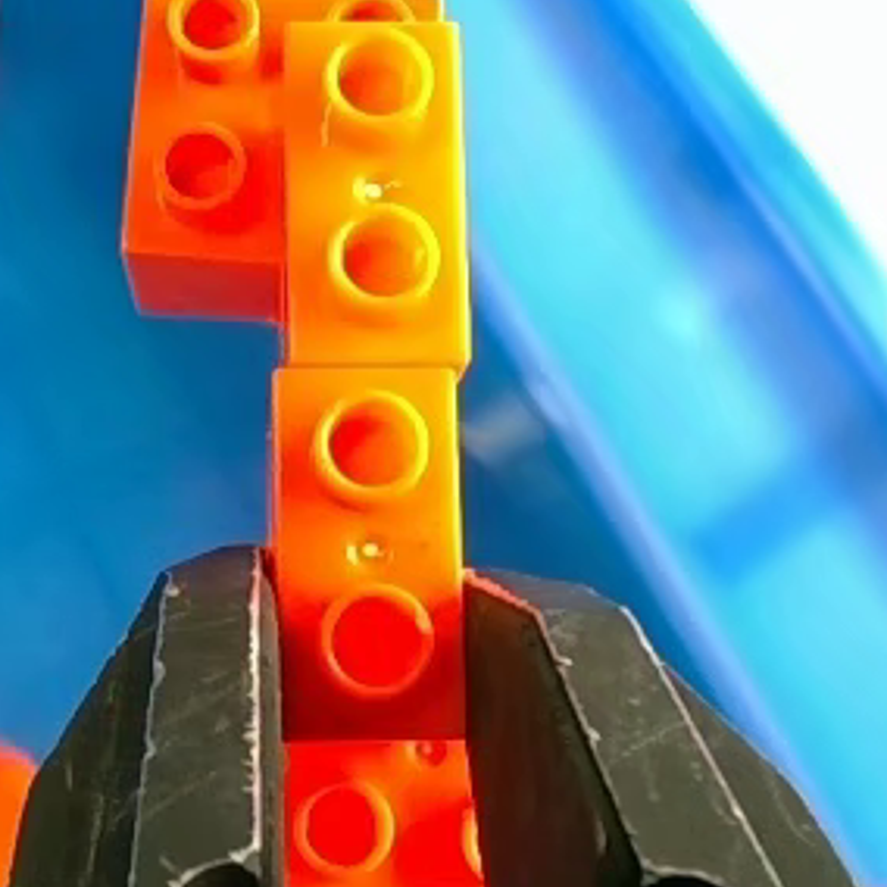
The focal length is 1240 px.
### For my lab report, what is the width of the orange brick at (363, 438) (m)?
approximately 0.016 m

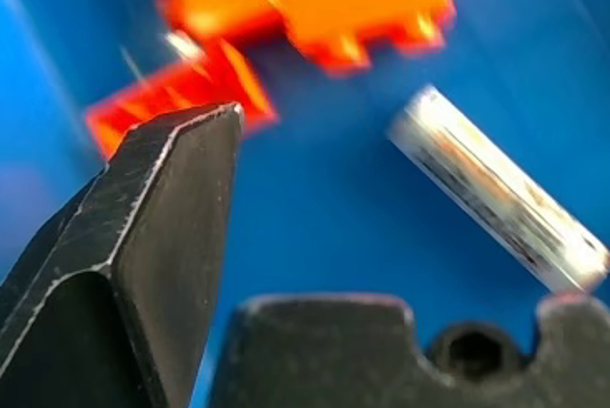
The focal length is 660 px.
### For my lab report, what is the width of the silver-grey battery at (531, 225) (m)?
approximately 0.012 m

